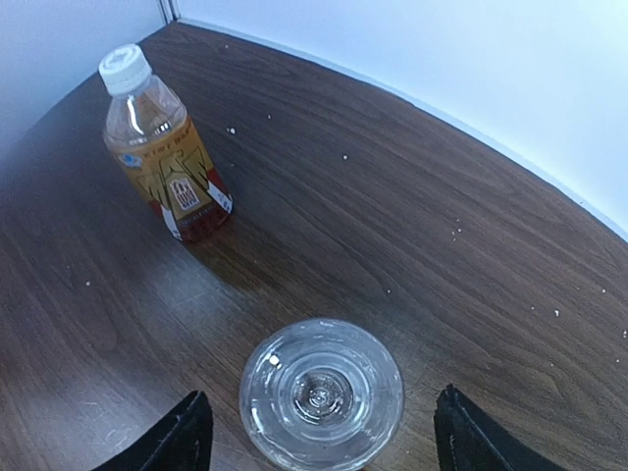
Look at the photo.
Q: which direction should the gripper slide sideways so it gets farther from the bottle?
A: Right.
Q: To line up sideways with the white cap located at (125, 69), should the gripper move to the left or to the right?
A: Left.
